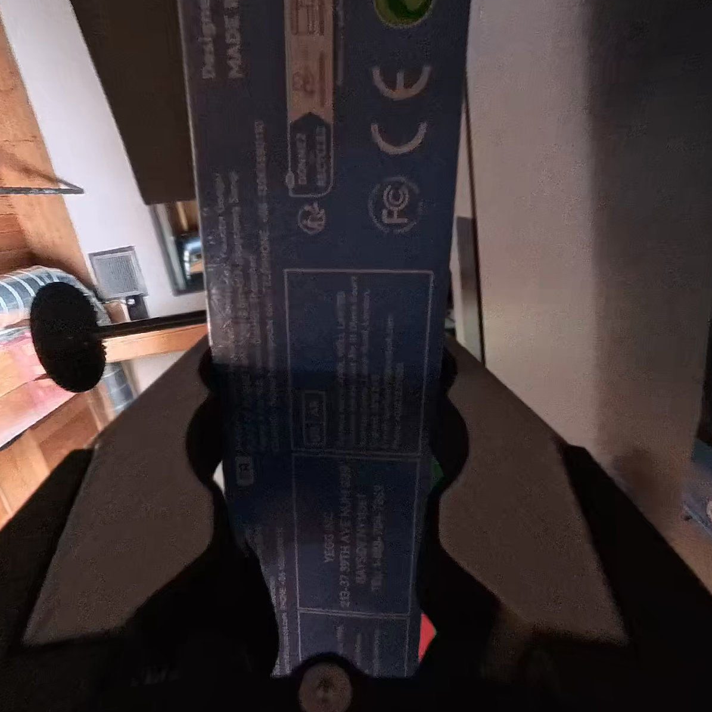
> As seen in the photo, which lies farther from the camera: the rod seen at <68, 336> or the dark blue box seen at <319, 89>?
rod
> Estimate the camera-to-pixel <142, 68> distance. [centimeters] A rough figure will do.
54
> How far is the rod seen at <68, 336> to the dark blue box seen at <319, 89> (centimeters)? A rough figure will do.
189
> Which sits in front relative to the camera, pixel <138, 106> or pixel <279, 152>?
pixel <279, 152>
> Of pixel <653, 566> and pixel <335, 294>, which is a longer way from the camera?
pixel <335, 294>
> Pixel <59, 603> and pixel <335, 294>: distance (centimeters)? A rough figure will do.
8
